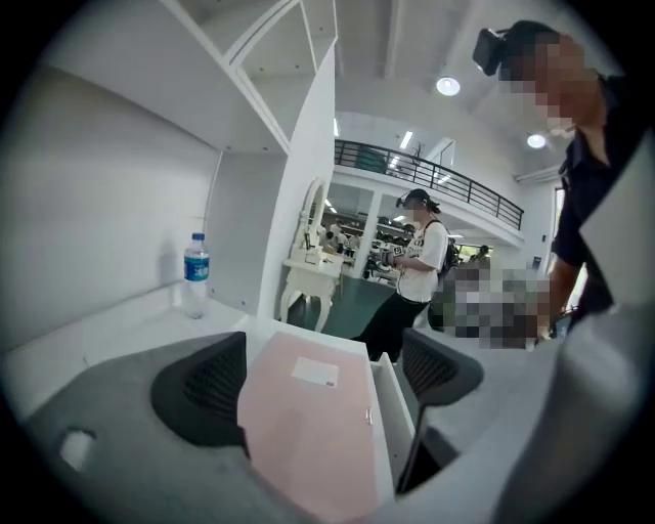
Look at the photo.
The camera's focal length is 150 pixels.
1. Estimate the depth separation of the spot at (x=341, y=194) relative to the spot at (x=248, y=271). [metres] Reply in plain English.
Seen from the camera, the spot at (x=341, y=194) lies further off than the spot at (x=248, y=271) by about 3.61m.
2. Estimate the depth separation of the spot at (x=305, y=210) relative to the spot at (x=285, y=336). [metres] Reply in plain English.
Seen from the camera, the spot at (x=305, y=210) lies further off than the spot at (x=285, y=336) by about 0.98m.
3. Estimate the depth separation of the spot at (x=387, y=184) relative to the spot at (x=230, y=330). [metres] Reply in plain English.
Seen from the camera, the spot at (x=387, y=184) lies further off than the spot at (x=230, y=330) by about 3.38m.
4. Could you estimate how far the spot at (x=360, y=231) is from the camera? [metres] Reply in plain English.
The distance from the camera to the spot at (x=360, y=231) is 4.04m.
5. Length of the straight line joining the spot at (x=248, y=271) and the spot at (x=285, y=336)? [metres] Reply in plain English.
Measured in 3D, the distance from the spot at (x=248, y=271) to the spot at (x=285, y=336) is 0.22m.
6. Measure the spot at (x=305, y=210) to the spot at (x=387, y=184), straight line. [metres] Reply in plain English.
distance from the spot at (x=305, y=210) to the spot at (x=387, y=184) is roughly 3.36m
